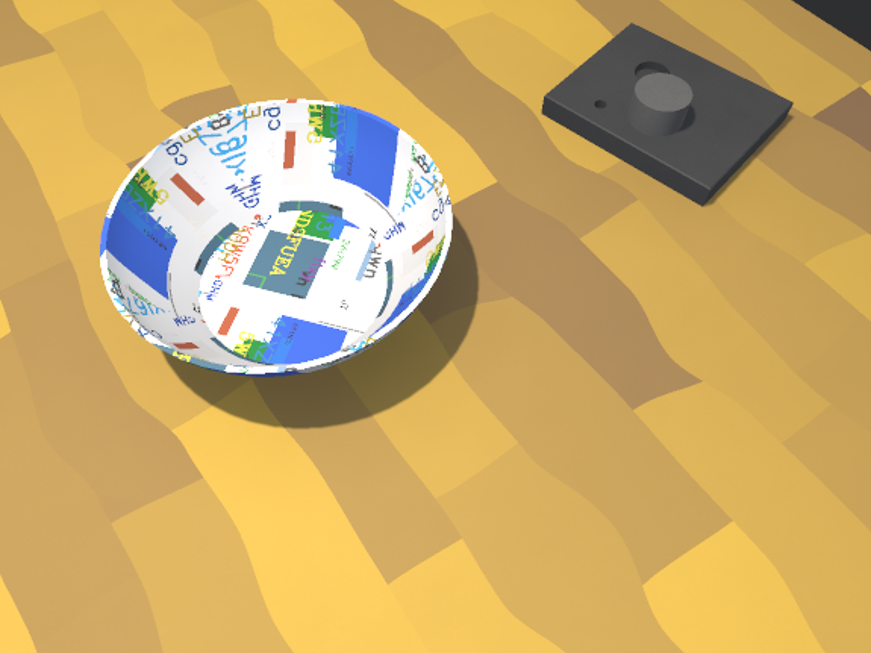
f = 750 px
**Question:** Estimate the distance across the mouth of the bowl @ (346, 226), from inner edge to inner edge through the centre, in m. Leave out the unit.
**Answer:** 0.105

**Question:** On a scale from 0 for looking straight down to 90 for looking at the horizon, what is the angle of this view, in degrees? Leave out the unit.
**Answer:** 32

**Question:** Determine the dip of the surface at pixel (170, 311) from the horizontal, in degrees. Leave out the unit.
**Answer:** 56

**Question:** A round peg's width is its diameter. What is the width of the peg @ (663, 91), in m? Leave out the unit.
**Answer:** 0.021

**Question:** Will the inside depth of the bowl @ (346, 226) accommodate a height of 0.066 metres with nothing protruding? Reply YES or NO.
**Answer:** NO.

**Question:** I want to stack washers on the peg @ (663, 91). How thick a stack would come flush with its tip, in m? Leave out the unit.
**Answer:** 0.012

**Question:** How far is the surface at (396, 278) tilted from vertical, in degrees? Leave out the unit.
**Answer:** 36

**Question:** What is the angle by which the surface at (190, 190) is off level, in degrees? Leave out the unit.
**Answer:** 59

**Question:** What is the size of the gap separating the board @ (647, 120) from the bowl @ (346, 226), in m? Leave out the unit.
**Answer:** 0.077

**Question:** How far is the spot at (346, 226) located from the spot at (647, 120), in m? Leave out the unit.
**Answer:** 0.119

